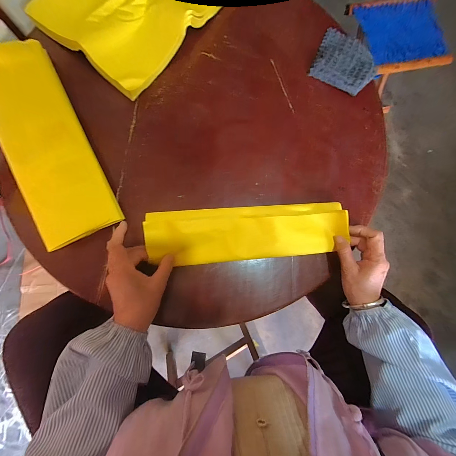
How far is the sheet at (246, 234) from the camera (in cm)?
36.5
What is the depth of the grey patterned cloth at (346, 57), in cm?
44.5
